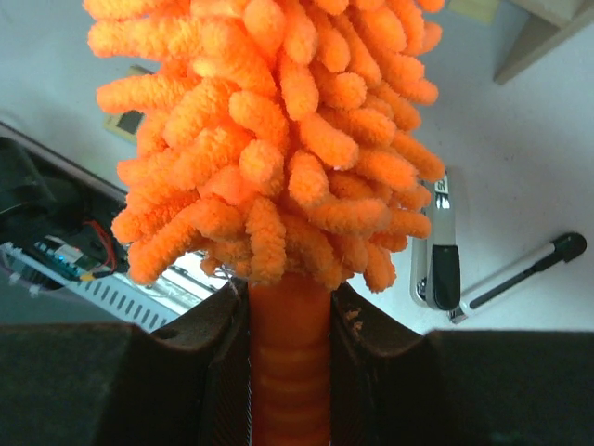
Operator: What's the distance to point (x=250, y=313) from the camera position?
Robot: Point (x=250, y=313) lies at roughly 102 millimeters from the camera.
Operator: Find the distance between point (x=394, y=225) and the camera.
Robot: Point (x=394, y=225) lies at roughly 103 millimeters from the camera.
Operator: Farther one, point (x=414, y=72) or point (x=473, y=166)?
Robot: Comparing point (x=414, y=72) with point (x=473, y=166), the object at greater depth is point (x=473, y=166).
Operator: Quick one: depth of point (x=484, y=243)?
Robot: Point (x=484, y=243) sits 408 millimeters from the camera.
Operator: Estimate the distance that separates point (x=473, y=166) and point (x=484, y=243).
Robot: Taking depth into account, point (x=473, y=166) and point (x=484, y=243) are 87 millimeters apart.
Operator: Point (x=250, y=313) and point (x=394, y=225): distance?
Robot: From point (x=250, y=313) to point (x=394, y=225) it is 47 millimeters.
Operator: What's the distance from my viewpoint to point (x=474, y=161)?
Robot: The range from the camera to point (x=474, y=161) is 407 millimeters.
Operator: Distance between point (x=381, y=140) and point (x=474, y=161) please
Robot: Point (x=474, y=161) lies at a distance from point (x=381, y=140) of about 371 millimeters.
